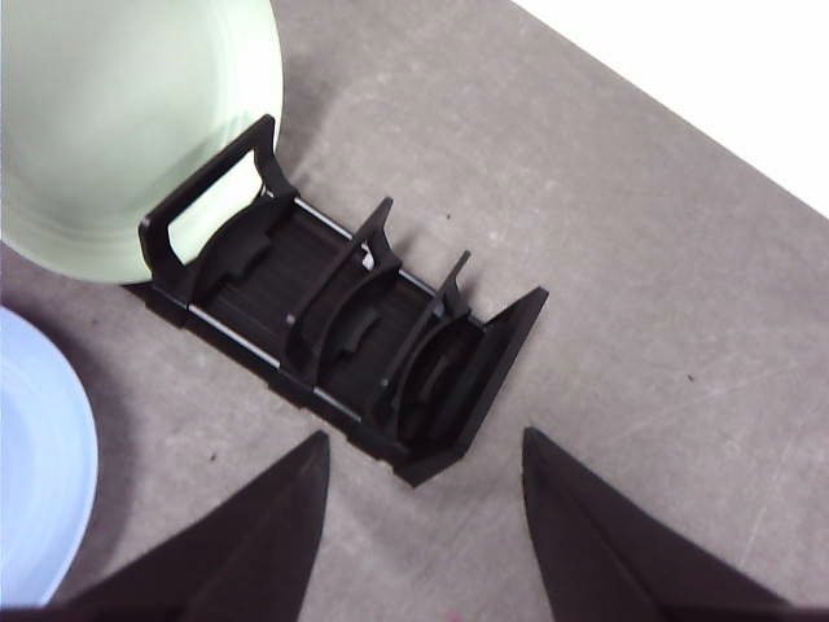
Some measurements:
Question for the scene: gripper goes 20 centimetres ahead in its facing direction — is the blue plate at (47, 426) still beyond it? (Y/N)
N
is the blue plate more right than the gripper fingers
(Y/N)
N
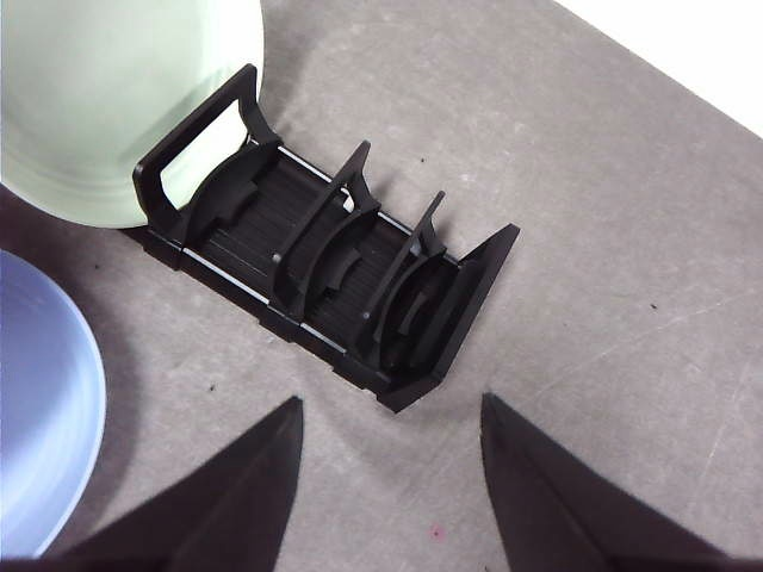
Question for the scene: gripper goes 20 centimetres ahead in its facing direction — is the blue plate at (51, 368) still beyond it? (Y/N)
N
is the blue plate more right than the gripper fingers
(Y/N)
N
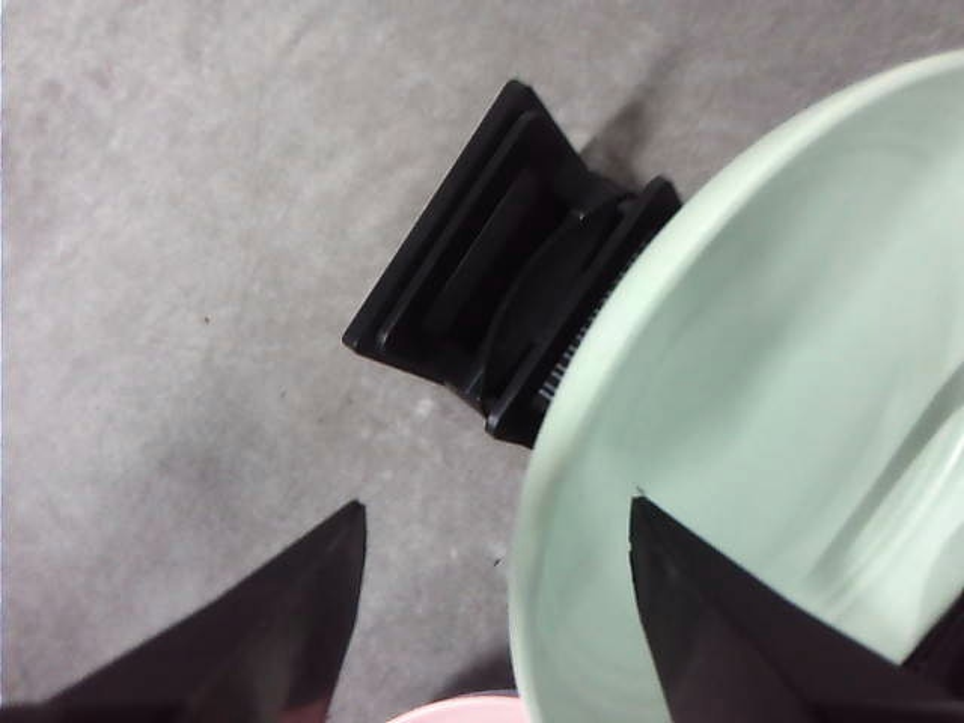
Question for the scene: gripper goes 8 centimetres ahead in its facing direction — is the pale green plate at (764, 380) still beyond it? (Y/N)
N
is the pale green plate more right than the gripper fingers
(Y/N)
Y
